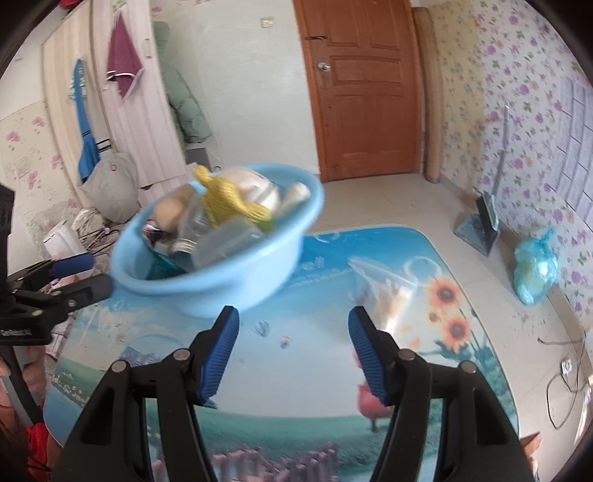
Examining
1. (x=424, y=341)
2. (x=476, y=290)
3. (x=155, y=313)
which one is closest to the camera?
(x=424, y=341)

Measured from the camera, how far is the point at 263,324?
21.9 centimetres

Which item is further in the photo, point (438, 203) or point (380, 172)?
point (380, 172)

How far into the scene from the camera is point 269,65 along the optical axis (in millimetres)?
1108

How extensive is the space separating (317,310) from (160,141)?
2.964 ft

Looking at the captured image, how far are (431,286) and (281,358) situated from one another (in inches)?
6.95

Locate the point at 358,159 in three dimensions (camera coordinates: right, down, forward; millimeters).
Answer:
(489, -688, 1584)

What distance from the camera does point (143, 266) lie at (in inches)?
9.27

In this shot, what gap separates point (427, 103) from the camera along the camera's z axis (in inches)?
47.88

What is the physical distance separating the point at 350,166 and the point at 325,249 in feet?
4.99

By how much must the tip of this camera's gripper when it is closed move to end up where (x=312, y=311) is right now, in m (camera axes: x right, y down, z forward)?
(0.018, 0.025, 0.094)

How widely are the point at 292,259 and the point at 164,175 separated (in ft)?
2.91

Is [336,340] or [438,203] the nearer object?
[336,340]

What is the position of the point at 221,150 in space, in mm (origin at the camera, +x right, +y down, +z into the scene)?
(-515, -712, 1454)

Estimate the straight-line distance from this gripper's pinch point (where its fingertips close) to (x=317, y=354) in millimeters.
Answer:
81

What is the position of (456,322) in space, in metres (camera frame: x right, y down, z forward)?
(0.162, 0.072, 0.176)

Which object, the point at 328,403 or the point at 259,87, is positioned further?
the point at 259,87

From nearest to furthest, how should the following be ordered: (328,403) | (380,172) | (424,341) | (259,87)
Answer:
(328,403) < (424,341) < (259,87) < (380,172)

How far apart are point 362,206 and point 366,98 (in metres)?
0.80

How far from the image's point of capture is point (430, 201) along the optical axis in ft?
4.35

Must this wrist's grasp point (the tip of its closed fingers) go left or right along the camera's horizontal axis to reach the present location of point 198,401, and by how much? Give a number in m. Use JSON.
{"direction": "left", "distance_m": 0.033}

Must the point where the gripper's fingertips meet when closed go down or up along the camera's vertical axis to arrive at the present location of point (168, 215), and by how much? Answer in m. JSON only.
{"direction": "up", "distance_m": 0.074}

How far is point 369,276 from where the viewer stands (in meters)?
0.23

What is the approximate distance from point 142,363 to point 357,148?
1.73 m

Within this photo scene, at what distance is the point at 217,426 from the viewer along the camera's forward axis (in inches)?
5.45

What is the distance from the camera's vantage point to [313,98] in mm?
1281

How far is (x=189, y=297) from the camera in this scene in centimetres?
17.3
